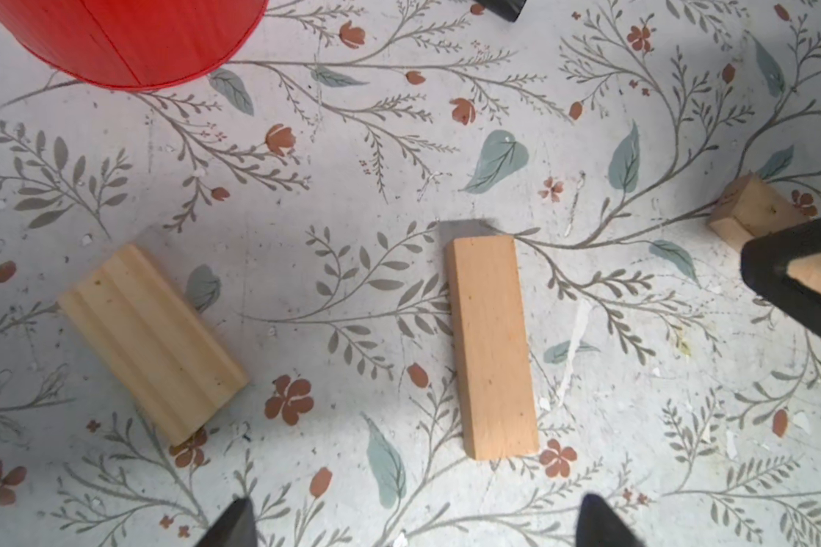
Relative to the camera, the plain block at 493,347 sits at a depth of 18.3 cm.
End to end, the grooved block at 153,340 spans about 6.0 cm.
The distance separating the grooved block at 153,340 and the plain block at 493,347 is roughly 11.7 cm.
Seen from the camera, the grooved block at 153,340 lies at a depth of 16.4 cm.
